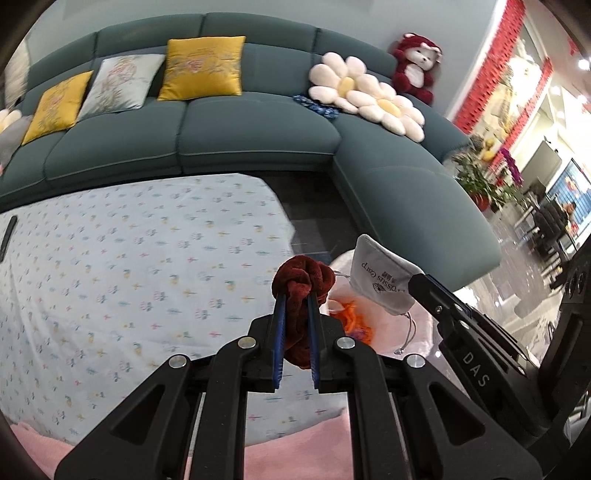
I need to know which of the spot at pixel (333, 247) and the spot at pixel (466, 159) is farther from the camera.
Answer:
the spot at pixel (466, 159)
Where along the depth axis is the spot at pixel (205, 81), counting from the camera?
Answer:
approx. 85.2cm
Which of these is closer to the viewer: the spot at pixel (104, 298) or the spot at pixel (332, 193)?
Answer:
the spot at pixel (104, 298)
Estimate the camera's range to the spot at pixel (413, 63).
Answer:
approx. 121.1cm
